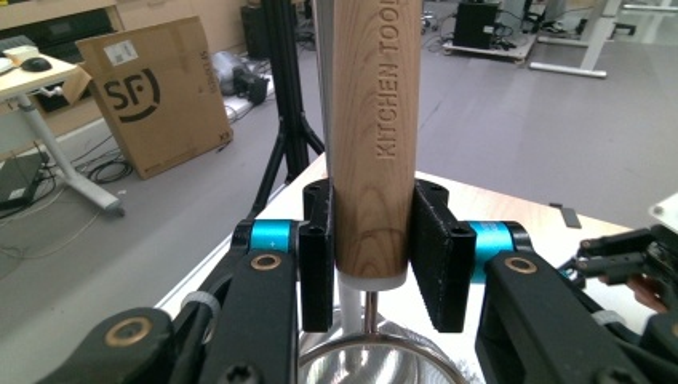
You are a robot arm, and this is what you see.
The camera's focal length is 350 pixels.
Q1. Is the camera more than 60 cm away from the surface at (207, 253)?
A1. Yes.

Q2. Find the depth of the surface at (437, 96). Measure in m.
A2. 2.349 m.

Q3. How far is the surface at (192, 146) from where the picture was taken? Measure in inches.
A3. 70.0 in.

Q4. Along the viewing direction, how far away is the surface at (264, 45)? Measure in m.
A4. 2.903 m.

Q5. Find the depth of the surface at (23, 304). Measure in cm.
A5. 114.1 cm.

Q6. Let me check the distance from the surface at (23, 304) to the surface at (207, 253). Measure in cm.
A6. 59.0 cm.

